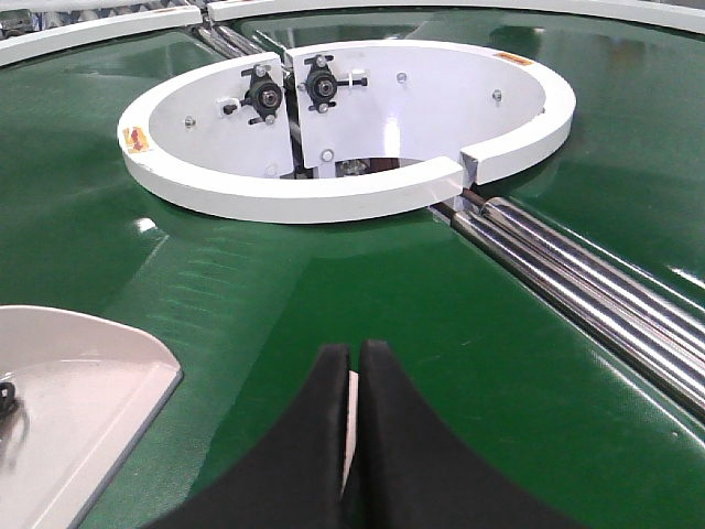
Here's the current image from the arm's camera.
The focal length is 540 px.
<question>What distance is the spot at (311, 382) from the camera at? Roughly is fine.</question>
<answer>Approximately 5 in.</answer>
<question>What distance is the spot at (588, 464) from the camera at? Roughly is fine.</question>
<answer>Approximately 13 in.</answer>
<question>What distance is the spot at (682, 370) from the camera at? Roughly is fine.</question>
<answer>Approximately 16 in.</answer>
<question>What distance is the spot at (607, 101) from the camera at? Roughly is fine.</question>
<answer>Approximately 33 in.</answer>
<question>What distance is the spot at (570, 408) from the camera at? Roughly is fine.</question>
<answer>Approximately 15 in.</answer>
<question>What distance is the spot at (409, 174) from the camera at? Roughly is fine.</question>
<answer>Approximately 23 in.</answer>
